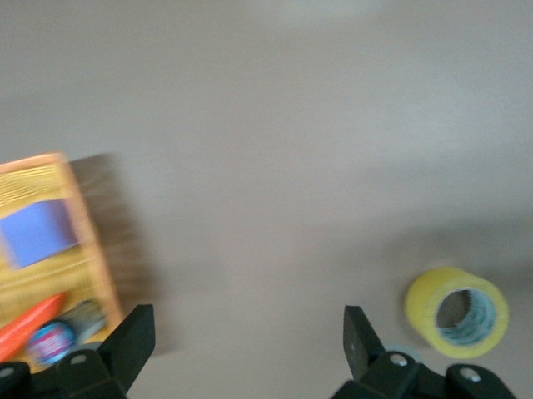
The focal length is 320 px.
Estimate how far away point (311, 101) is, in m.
0.430
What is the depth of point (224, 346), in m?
0.450
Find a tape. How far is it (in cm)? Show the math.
Position in the image: (478, 332)
Opposite edges: (428, 341), (486, 280)
Size in pixels = sqrt((486 - 428)**2 + (341 - 280)**2) = 84 px
True size ~ 10.4 cm
Distance from the camera = focal length * true size / size in pixels = 320 * 10.4 / 84 = 39.6 cm
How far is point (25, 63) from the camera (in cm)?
41.9
